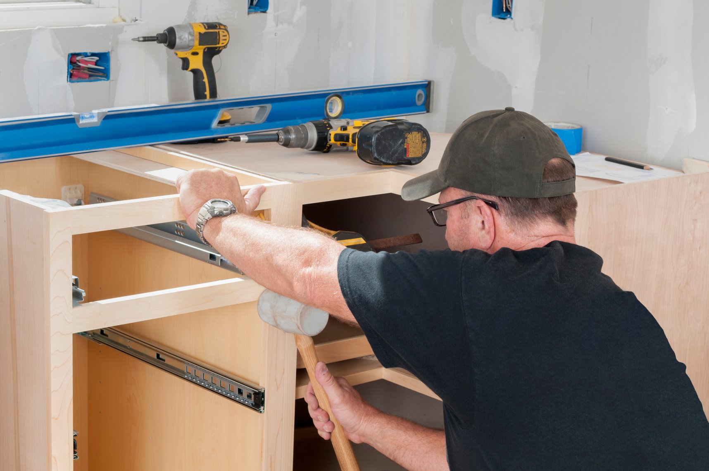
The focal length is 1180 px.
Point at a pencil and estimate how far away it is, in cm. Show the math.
Pixel: (628, 163)
Endpoints: (605, 158), (651, 169)
Size in pixels = sqrt((651 - 605)^2 + (169 - 158)^2) = 47 px
Real size: about 9.1 cm
Depth = focal length * real size / size in pixels = 1180 * 9.1 / 47 = 228.5 cm
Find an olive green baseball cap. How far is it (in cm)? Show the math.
Pixel: (496, 158)
Endpoints: (404, 185), (564, 147)
Size in pixels = sqrt((564 - 404)^2 + (185 - 147)^2) = 164 px
Real size: about 23.5 cm
Depth = focal length * real size / size in pixels = 1180 * 23.5 / 164 = 169.1 cm
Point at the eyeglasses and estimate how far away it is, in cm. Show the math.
Pixel: (443, 213)
Endpoints: (429, 213), (494, 201)
Size in pixels = sqrt((494 - 429)^2 + (213 - 201)^2) = 66 px
Real size: about 10.1 cm
Depth = focal length * real size / size in pixels = 1180 * 10.1 / 66 = 180.6 cm
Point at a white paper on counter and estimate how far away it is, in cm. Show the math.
Pixel: (617, 170)
Endpoints: (574, 162), (681, 173)
Size in pixels = sqrt((681 - 574)^2 + (173 - 162)^2) = 108 px
Real size: about 19.6 cm
Depth = focal length * real size / size in pixels = 1180 * 19.6 / 108 = 214.1 cm
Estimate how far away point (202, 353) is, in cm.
199.5
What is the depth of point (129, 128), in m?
2.120
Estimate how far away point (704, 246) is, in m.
2.224
